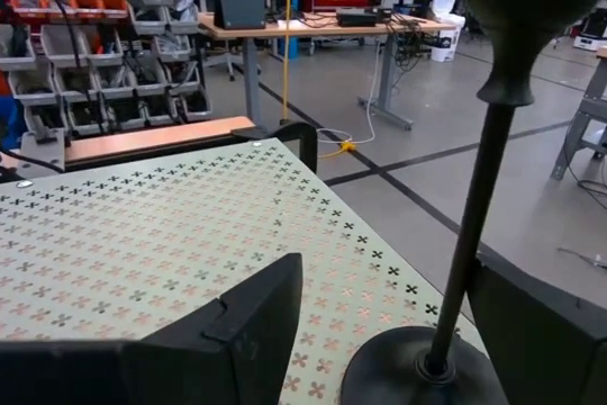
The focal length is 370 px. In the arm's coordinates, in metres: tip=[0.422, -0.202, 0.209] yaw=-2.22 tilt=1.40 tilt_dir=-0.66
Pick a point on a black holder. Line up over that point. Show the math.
Black holder: at (463, 243)
Going straight down, the gripper lands at: (366, 382)
Gap right in the image ≈ 0.020 m
Gap up in the image ≈ -0.005 m (as if seen from straight overhead; perspective puts the point's pixel above the landing spot)
Image right, in the arm's axes = (cos(yaw), sin(yaw)) = (cos(-2.22), sin(-2.22)) = (-0.605, -0.797)
Image up, in the arm's axes = (-sin(yaw), cos(yaw)) = (0.797, -0.605)
Move = gap right · image right + gap up · image up = 0.020 · (-0.605, -0.797) + (-0.005) · (0.797, -0.605) = (-0.016, -0.013) m
Goal = tip + move = (0.422, -0.202) + (-0.016, -0.013) = (0.406, -0.215) m
Distance to move = √((-0.016)² + (-0.013)²) = 0.021 m
Already lined up (within 0.02 m)? 0.021 ≥ 0.02, so no
